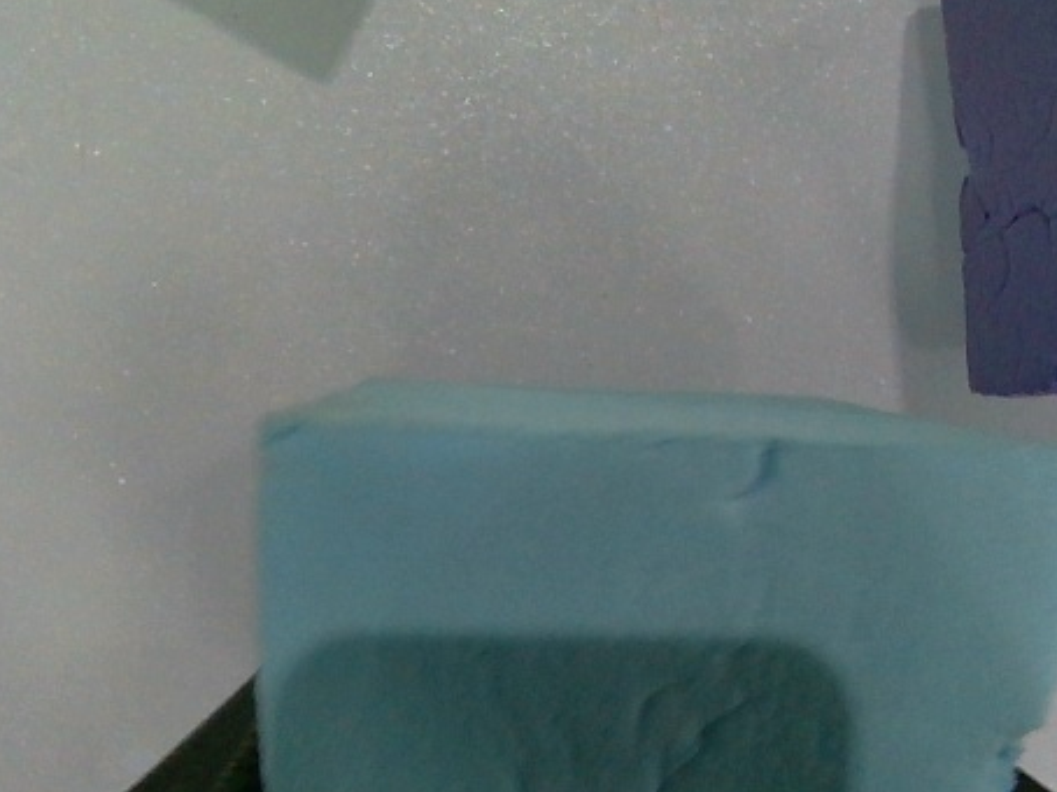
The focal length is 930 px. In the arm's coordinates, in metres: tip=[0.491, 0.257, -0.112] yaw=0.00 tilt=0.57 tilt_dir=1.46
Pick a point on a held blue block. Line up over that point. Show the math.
Held blue block: at (676, 734)
Where the gripper would land: (574, 696)
Offset right in the picture ≈ 0.002 m
Offset up in the picture ≈ 0.004 m
Picture right, in the arm's axes = (cos(yaw), sin(yaw)) = (cos(0.00), sin(0.00)) = (1.000, 0.000)
Picture up, in the arm's axes = (-sin(yaw), cos(yaw)) = (0.000, 1.000)
Move = offset right × picture right + offset up × picture up = 0.002 × (1.000, 0.000) + 0.004 × (0.000, 1.000) = (0.002, 0.004) m
Target = tip + move = (0.491, 0.257) + (0.002, 0.004) = (0.493, 0.261) m
Length of the move = √(0.002² + 0.004²) = 0.004 m
Lined up before the move (within 0.02 m)? 0.004 < 0.02, so yes
